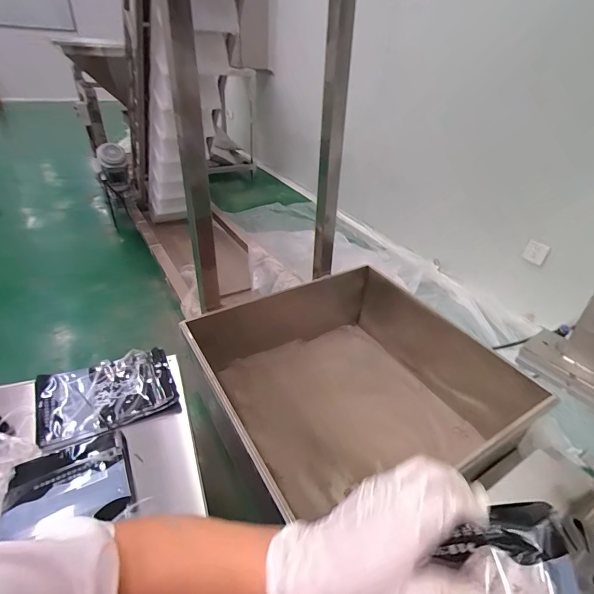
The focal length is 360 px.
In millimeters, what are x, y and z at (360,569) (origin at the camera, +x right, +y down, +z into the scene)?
(40, 170, 227)

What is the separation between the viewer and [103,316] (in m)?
1.78

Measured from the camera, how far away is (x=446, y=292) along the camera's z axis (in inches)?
73.86

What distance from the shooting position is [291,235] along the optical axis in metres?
2.24

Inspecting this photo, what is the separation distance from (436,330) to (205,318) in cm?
76.2

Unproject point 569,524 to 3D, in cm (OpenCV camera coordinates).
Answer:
(42.4, 35.5, 56.5)

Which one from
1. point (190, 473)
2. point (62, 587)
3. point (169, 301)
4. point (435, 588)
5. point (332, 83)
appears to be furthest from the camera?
point (169, 301)

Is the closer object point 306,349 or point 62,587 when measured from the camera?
point 62,587

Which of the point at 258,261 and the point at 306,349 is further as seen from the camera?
the point at 258,261

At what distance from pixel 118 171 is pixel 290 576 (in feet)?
8.32

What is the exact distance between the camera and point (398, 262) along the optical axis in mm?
1965

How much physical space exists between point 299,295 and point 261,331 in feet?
0.59

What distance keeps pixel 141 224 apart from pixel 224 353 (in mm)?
1390

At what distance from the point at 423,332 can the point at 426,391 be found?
21.1cm

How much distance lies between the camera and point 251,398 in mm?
1220

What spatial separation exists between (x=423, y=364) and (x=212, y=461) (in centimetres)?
78.9

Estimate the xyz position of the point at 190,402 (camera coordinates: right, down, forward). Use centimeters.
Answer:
(-33.9, 33.4, 115.0)

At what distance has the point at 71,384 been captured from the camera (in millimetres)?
810

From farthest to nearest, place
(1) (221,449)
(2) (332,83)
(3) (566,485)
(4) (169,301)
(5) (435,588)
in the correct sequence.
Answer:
1. (4) (169,301)
2. (1) (221,449)
3. (2) (332,83)
4. (3) (566,485)
5. (5) (435,588)

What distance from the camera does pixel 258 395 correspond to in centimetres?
122.9

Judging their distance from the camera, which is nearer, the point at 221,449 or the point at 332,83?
the point at 332,83

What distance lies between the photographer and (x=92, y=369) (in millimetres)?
855

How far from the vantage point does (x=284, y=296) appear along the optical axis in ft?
3.96
